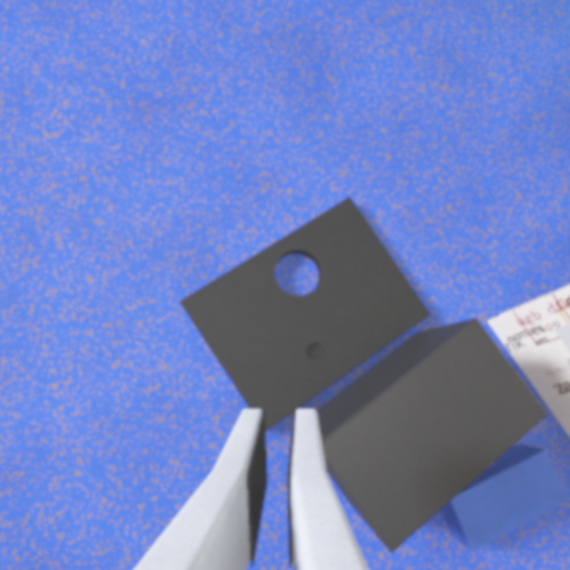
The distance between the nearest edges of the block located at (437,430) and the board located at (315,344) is 0.4 cm.
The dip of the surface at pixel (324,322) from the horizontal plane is 0°.
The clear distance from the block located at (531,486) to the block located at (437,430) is 2.2 cm.
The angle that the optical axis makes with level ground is 77°.
